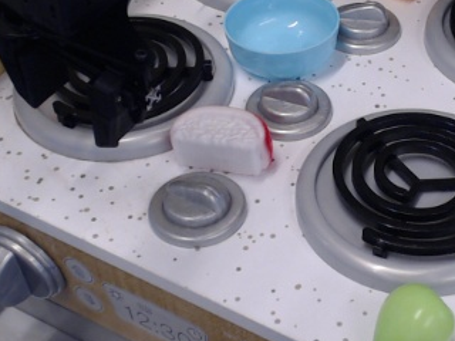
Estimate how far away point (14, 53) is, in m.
0.41
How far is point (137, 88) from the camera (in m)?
0.39
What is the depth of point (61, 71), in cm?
45.0
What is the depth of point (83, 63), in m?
0.40
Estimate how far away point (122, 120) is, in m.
0.42
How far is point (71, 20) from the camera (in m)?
0.38
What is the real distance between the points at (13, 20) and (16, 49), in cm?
1.4
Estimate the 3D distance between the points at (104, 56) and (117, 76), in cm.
1.3
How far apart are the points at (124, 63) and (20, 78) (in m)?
0.08
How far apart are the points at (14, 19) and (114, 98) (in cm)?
6.6
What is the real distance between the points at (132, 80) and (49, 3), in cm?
4.9
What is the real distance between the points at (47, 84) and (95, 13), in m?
0.07
